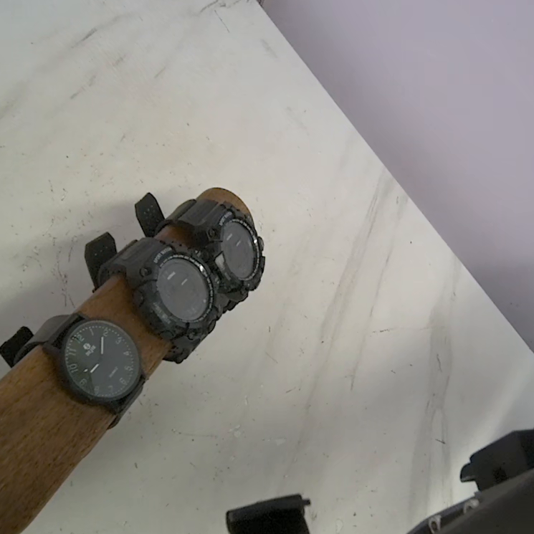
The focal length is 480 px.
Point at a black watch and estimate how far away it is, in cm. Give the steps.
Location: (97, 357)
Edge pixels: (38, 330), (140, 390)
Size in the image = sqrt((140 - 38)**2 + (390 - 330)**2) = 118 px
Real size ~ 5.5 cm
Distance = focal length * real size / size in the image = 480 * 5.5 / 118 = 22.4 cm
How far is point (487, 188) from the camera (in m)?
0.664
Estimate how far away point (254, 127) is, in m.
0.553
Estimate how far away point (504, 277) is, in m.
0.692
